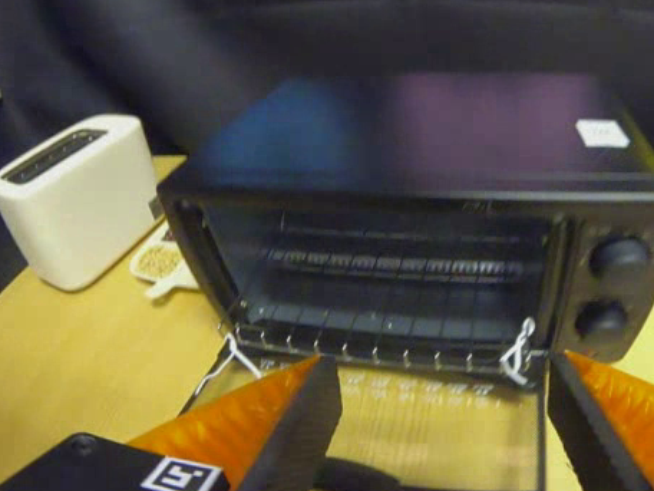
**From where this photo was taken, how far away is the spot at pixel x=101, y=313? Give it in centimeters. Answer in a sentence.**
The range from the camera to the spot at pixel x=101, y=313 is 49.6 cm.

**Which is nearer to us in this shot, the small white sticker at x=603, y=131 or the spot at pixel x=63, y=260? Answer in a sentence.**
Out of the small white sticker at x=603, y=131 and the spot at pixel x=63, y=260, closest to the camera is the small white sticker at x=603, y=131.

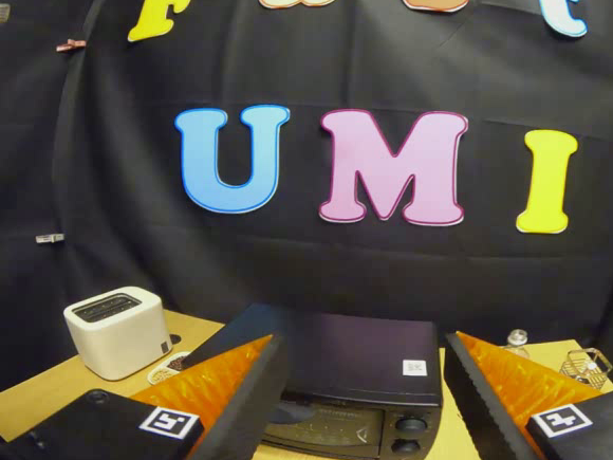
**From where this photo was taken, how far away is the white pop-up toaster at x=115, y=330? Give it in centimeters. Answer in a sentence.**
The range from the camera to the white pop-up toaster at x=115, y=330 is 54.3 cm.

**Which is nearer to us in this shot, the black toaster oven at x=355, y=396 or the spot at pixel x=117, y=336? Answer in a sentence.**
Out of the black toaster oven at x=355, y=396 and the spot at pixel x=117, y=336, closest to the camera is the black toaster oven at x=355, y=396.

